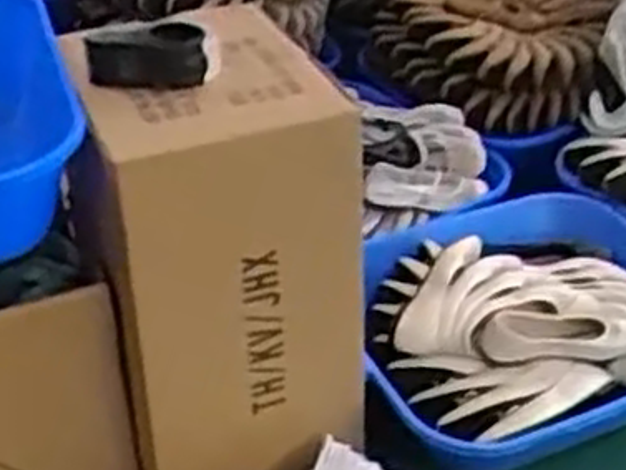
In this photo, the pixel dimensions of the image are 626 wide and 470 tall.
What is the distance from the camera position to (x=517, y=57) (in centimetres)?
225.9

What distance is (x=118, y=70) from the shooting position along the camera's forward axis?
5.277ft

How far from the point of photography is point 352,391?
5.533 feet

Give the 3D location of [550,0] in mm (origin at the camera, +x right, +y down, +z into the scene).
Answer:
(470, -463, 2395)

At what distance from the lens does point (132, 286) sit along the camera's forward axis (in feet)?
5.14

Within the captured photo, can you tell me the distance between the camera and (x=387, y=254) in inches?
82.69

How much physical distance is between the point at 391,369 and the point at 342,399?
0.366 ft

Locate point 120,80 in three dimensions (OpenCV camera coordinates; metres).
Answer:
(-0.254, -0.204, 1.627)

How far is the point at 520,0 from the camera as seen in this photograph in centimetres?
240.6

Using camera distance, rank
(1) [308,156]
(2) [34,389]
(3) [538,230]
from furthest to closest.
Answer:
(3) [538,230]
(2) [34,389]
(1) [308,156]

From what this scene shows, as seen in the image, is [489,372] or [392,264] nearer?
[489,372]

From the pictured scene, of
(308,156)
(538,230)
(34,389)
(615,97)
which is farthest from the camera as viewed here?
(615,97)

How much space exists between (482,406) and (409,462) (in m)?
0.14

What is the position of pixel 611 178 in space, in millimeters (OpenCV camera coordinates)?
(524, -99, 2118)

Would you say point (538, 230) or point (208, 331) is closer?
point (208, 331)

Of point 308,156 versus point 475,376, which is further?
point 475,376

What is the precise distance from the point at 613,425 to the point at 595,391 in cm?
6.0

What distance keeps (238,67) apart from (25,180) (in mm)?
368

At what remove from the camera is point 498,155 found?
2304 millimetres

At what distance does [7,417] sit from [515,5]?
132.1 cm

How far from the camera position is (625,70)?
7.166 ft

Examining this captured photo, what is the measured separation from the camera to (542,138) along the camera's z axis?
2346 millimetres

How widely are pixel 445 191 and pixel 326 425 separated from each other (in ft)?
2.15
